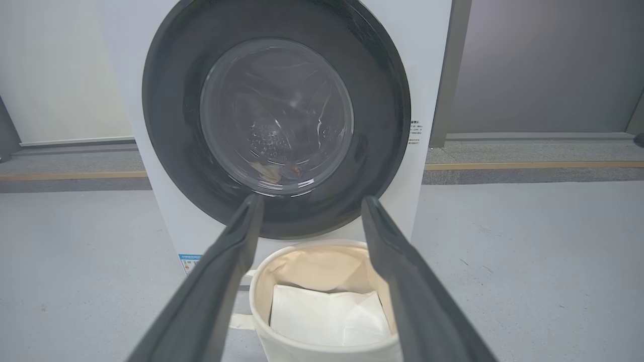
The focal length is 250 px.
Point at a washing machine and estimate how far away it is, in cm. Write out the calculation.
Pixel: (280, 88)
Opposite edges: (135, 136), (429, 136)
Span in pixels = 429 − 135 = 294 px
True span ≈ 59.7 cm
Depth = focal length × true span / span in pixels = 250 × 59.7 / 294 = 50.8 cm
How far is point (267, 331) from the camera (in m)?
0.381
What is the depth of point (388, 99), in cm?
42.2
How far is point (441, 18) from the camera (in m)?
0.396
